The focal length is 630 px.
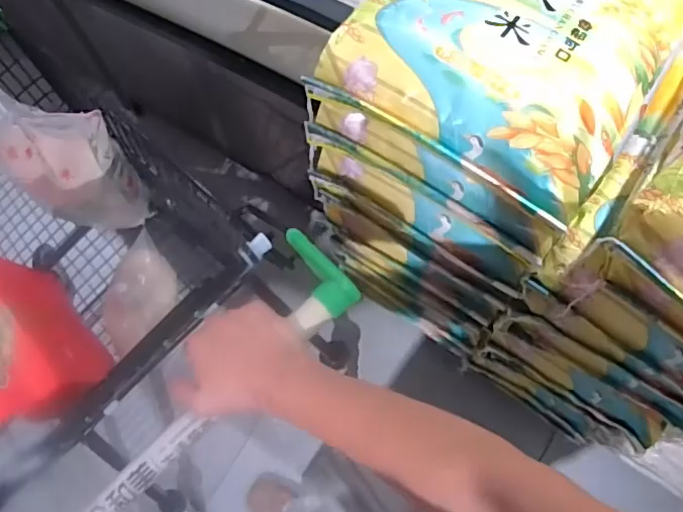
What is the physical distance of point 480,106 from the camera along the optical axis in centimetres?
57.2

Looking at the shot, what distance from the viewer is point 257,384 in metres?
0.472

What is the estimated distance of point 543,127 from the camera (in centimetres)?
56.0

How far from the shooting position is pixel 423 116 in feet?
1.936

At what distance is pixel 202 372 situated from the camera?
0.488m

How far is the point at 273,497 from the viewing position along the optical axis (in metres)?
1.405

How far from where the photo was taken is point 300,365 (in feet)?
1.536

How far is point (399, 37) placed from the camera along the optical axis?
0.594 meters

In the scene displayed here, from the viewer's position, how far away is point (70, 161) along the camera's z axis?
32.20 inches

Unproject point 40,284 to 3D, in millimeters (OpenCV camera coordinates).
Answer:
(-545, 36, 1034)
